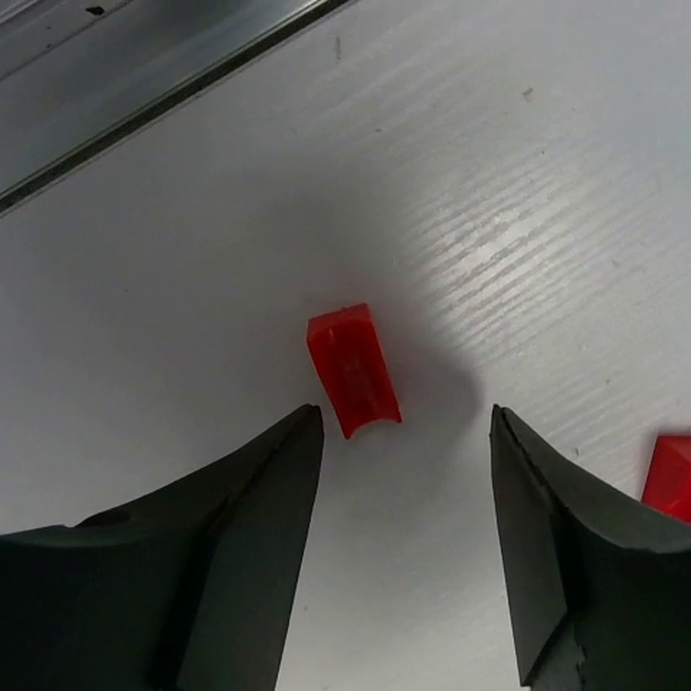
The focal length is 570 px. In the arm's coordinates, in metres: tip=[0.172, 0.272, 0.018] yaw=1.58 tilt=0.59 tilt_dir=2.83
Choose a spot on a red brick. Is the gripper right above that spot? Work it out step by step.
Red brick: pixel (351, 367)
Where the gripper would land: (402, 412)
Error right in the image ≈ -0.013 m
Error up in the image ≈ 0.014 m
Image right, in the arm's axes = (cos(yaw), sin(yaw)) = (cos(1.58), sin(1.58)) = (-0.009, 1.000)
Image up, in the arm's axes = (-sin(yaw), cos(yaw)) = (-1.000, -0.009)
Move = error right · image right + error up · image up = -0.013 · (-0.009, 1.000) + 0.014 · (-1.000, -0.009) = (-0.014, -0.013) m
Target = tip + move = (0.172, 0.272) + (-0.014, -0.013) = (0.158, 0.259) m
Distance to move = √((-0.014)² + (-0.013)²) = 0.019 m
Lined up (within 0.02 m)? 0.019 < 0.02, so yes
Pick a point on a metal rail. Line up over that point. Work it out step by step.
Metal rail: pixel (125, 87)
Where the gripper would land: (402, 412)
Error right in the image ≈ -0.059 m
Error up in the image ≈ 0.080 m
Image right, in the arm's axes = (cos(yaw), sin(yaw)) = (cos(1.58), sin(1.58)) = (-0.009, 1.000)
Image up, in the arm's axes = (-sin(yaw), cos(yaw)) = (-1.000, -0.009)
Move = error right · image right + error up · image up = -0.059 · (-0.009, 1.000) + 0.080 · (-1.000, -0.009) = (-0.079, -0.060) m
Target = tip + move = (0.172, 0.272) + (-0.079, -0.060) = (0.093, 0.212) m
Distance to move = √((-0.079)² + (-0.060)²) = 0.099 m
Lined up to begin with (within 0.02 m)? 0.099 ≥ 0.02, so no
